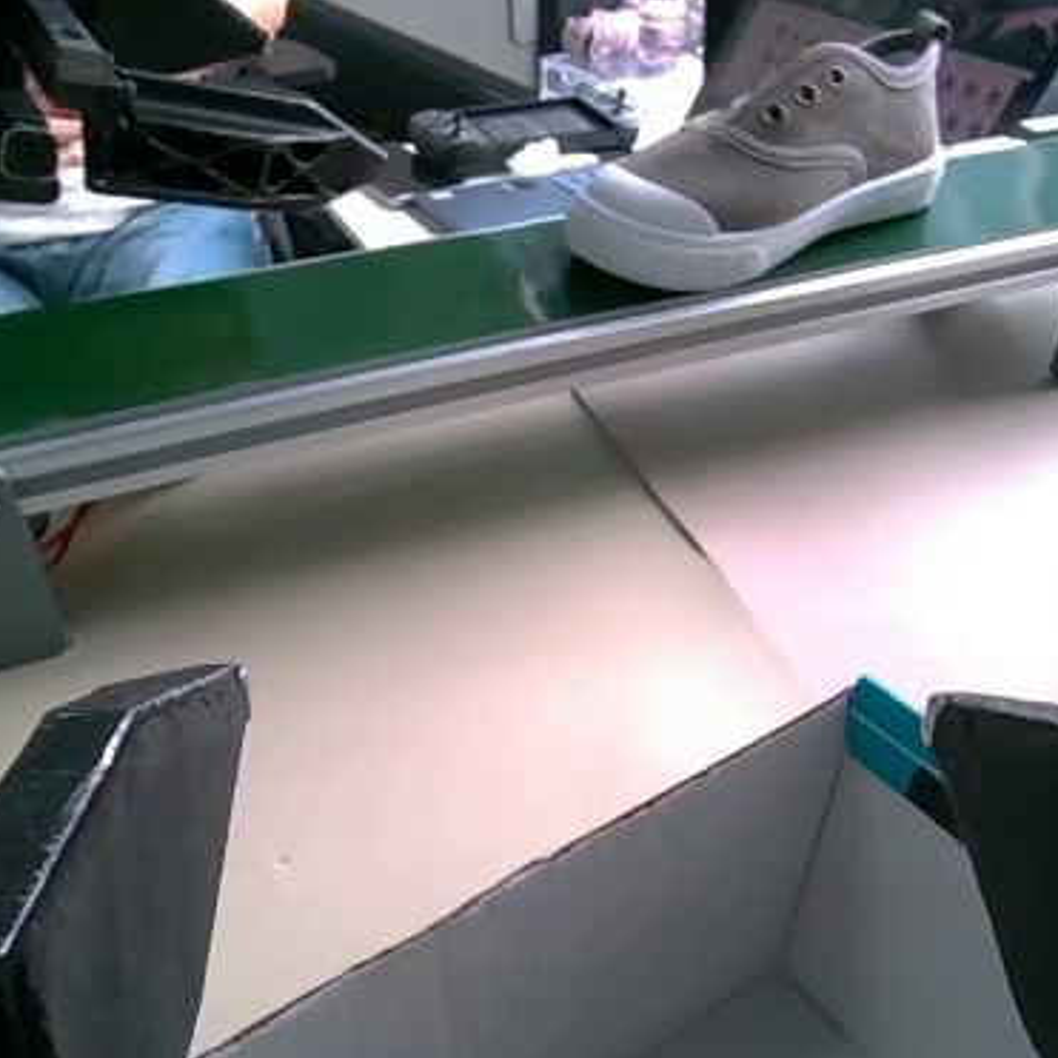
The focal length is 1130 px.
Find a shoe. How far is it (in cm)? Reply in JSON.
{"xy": [831, 149], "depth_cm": 40.0}
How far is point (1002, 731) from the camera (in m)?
0.092
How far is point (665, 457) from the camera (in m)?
0.431
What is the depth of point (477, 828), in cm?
29.5
